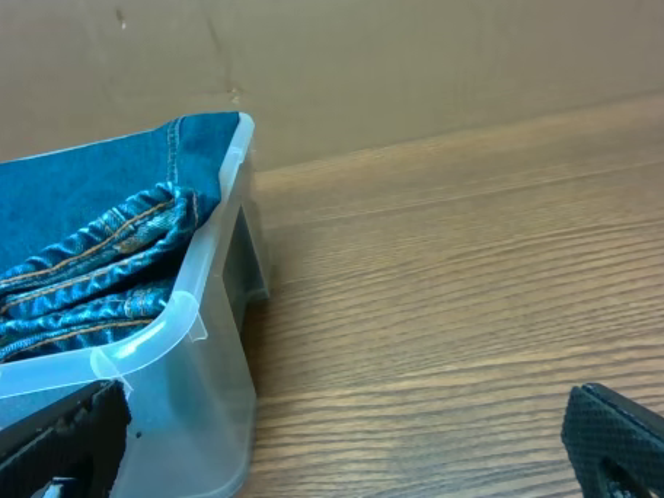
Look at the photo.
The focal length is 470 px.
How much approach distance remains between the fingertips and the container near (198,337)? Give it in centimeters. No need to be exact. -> About 9 cm
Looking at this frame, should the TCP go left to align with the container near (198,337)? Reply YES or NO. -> YES
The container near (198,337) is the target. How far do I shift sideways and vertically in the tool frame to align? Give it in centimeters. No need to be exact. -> Left by 6 cm, down by 5 cm
